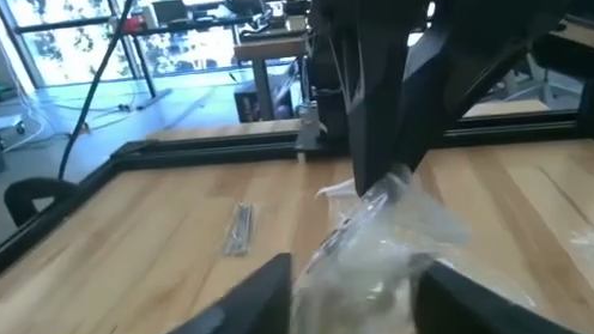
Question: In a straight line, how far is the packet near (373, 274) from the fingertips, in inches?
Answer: 0.4 in.

